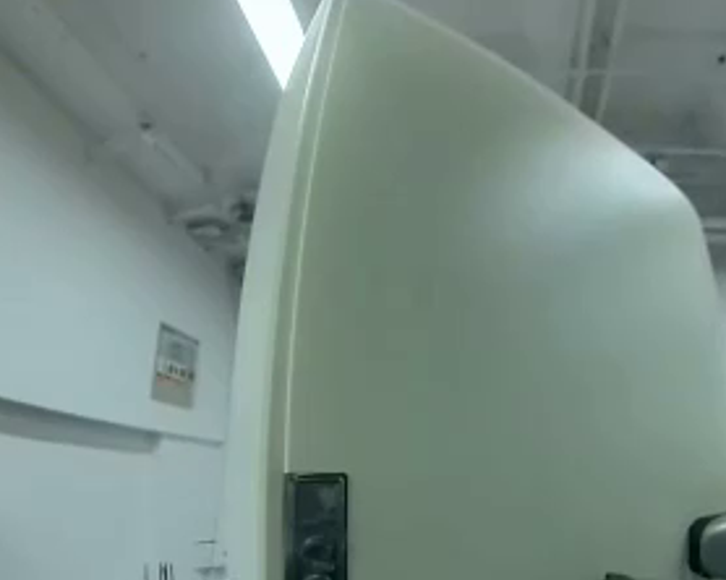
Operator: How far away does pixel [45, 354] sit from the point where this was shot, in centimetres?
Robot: 178.0
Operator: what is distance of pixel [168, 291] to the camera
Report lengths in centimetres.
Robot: 279.1
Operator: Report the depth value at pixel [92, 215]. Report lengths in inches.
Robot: 87.9
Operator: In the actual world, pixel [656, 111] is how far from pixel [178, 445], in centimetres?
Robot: 417.6
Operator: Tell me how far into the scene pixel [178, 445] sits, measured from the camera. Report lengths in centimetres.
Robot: 260.4
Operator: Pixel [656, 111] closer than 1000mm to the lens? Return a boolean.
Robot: false
